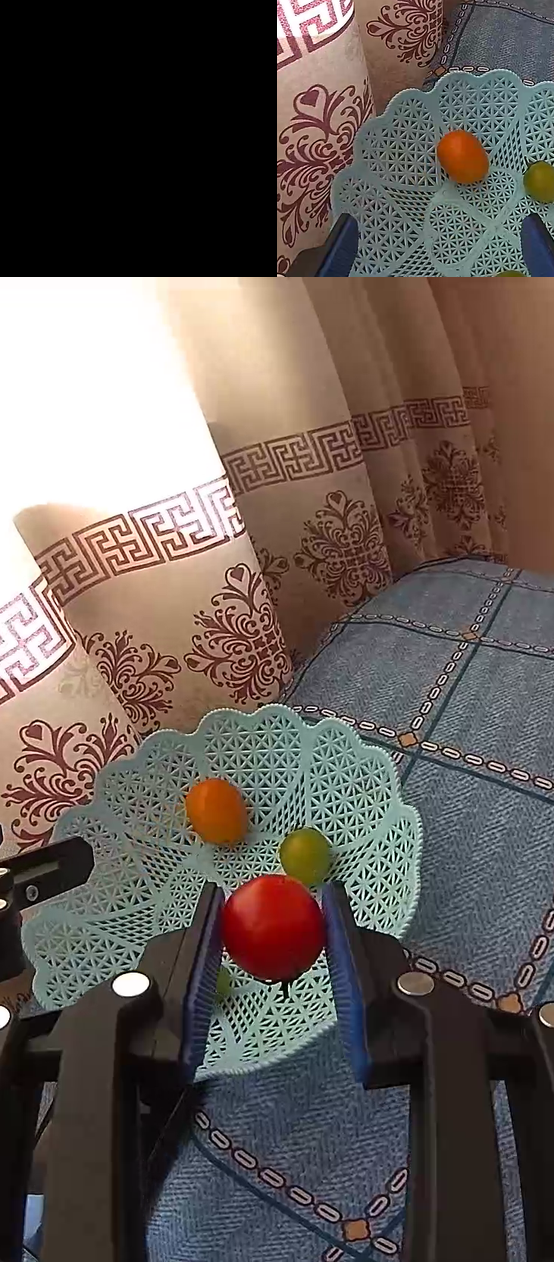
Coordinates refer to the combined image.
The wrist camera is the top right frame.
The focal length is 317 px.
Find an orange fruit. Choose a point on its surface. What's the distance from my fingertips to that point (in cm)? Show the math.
Where the fingertips would meet: at (435, 222), depth ≈ 13.1 cm
Orange fruit: at (462, 155), depth ≈ 22.7 cm
Ahead = object depth - fingertip depth = 22.7 - 13.1 = 9.6 cm
Right of the fingertips ≈ 1.9 cm
Down from the fingertips ≈ -2.4 cm
Straight-line distance = √(ahead² + right² + down²) = √(9.6² + 1.9² + (-2.4)²) = 10.1 cm
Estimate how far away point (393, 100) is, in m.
0.22
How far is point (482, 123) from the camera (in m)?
0.26
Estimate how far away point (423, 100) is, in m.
0.24
